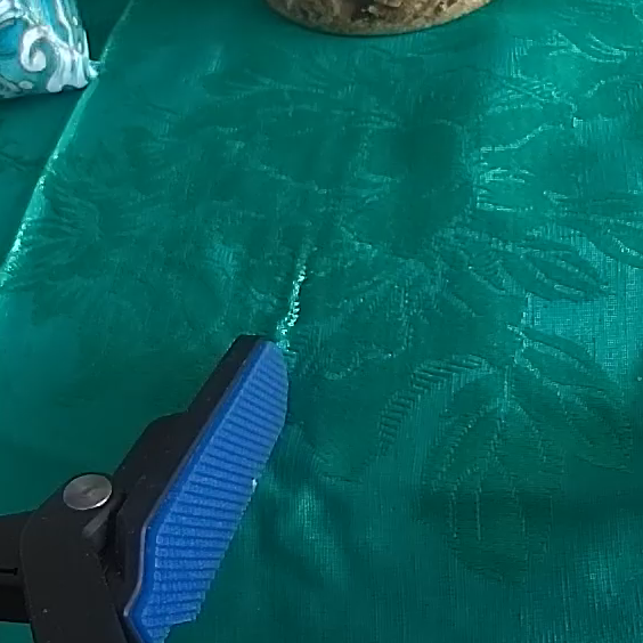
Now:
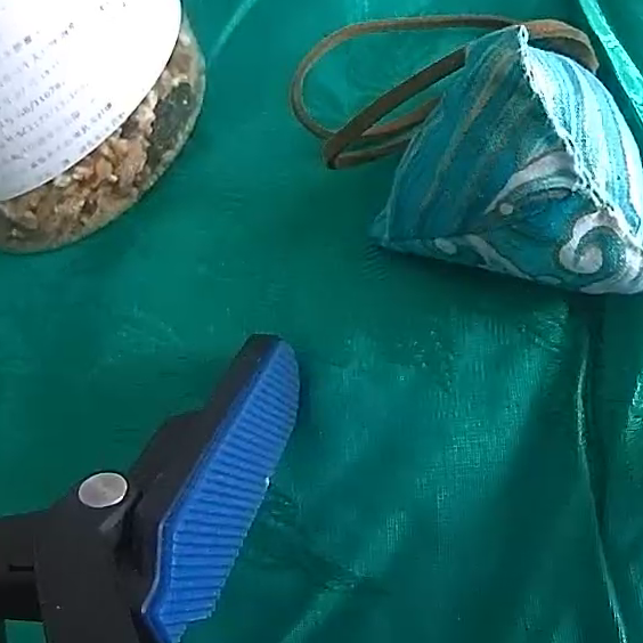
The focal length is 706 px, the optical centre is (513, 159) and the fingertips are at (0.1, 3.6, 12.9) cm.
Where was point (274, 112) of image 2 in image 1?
out of view
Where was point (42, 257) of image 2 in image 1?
[386, 38]
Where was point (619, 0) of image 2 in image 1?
out of view
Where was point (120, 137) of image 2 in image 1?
out of view
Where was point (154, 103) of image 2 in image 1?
out of view
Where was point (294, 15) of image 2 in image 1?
out of view
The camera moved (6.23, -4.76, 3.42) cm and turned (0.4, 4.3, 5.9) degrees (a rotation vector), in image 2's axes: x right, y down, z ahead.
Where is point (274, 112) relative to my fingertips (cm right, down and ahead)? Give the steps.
Same point in image 1: out of view, so can't triangulate
Depth by eye ~ 16.0 cm
Right of the camera ~ -5.7 cm
Down from the camera ~ -1.1 cm
From the fingertips = (right, down, depth) - fingertips = (-5.7, -1.1, 16.0) - (0.1, 3.6, 12.9) = (-5.8, -4.7, 3.1) cm
Between the fingers? no
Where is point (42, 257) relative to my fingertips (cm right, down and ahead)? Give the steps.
Same point in image 1: (386, 38)
Lens distortion: too large to triangulate
Depth by eye ~ 13.6 cm
Right of the camera ~ -10.9 cm
Down from the camera ~ 2.3 cm
From the fingertips = (right, down, depth) - fingertips = (-10.9, 2.3, 13.6) - (0.1, 3.6, 12.9) = (-11.0, -1.3, 0.7) cm
Between the fingers? no
